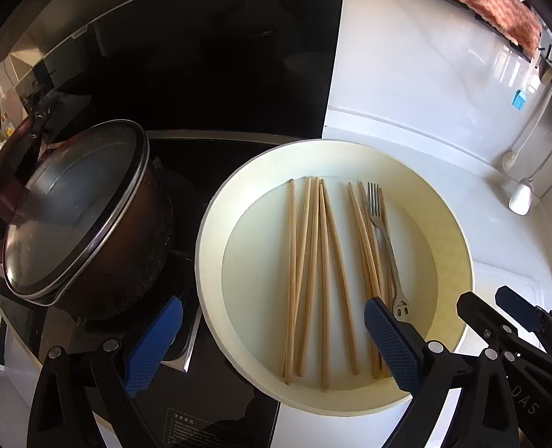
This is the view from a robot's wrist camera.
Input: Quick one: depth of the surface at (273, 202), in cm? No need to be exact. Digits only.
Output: 28
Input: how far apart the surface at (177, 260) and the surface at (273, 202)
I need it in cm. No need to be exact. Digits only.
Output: 13
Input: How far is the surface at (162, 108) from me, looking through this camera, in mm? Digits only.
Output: 347
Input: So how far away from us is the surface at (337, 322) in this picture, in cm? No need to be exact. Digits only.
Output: 20
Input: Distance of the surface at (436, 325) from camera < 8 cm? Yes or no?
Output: no
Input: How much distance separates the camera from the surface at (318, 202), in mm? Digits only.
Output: 273
